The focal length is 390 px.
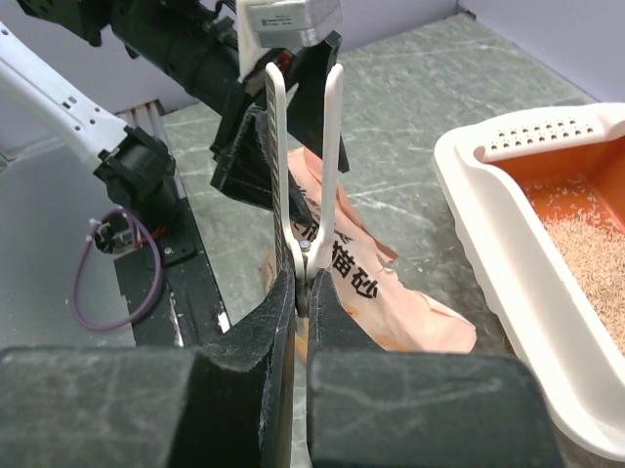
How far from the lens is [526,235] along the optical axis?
0.35 metres

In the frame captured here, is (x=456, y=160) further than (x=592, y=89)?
No

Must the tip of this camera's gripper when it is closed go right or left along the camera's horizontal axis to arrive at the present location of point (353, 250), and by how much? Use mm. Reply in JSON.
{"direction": "right", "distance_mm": 34}

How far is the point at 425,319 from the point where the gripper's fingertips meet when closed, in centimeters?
19.3

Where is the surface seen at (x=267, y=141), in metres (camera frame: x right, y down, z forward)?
(-0.035, -0.060, 0.256)

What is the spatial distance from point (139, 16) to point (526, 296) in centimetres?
39.5

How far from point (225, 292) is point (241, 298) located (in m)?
0.03

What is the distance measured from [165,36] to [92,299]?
39.9cm

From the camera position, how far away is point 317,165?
449 millimetres

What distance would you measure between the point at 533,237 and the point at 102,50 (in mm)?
727

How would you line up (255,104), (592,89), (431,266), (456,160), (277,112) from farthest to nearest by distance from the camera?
(592,89) > (431,266) > (456,160) > (255,104) > (277,112)

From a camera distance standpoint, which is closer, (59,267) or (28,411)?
(28,411)

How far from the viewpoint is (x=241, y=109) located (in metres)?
0.27

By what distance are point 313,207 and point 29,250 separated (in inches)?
18.90

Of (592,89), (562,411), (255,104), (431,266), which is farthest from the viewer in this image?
(592,89)

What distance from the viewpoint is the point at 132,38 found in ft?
0.91

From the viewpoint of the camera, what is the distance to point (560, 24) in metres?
0.70

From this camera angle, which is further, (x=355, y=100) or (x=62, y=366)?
(x=355, y=100)

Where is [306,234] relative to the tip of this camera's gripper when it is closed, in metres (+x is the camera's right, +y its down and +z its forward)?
(-0.007, -0.016, 0.200)

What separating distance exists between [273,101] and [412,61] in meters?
0.75

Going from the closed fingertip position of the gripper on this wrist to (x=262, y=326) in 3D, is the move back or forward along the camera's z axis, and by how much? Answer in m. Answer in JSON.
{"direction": "back", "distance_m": 0.059}

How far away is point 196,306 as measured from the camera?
509mm

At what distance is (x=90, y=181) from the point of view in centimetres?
65.2

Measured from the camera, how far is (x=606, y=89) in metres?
0.66

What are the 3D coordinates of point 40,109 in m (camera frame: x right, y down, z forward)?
(-0.316, -0.139, 0.429)

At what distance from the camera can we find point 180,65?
27.7cm

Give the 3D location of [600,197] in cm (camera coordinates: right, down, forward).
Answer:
(40.0, -4.9, 54.2)
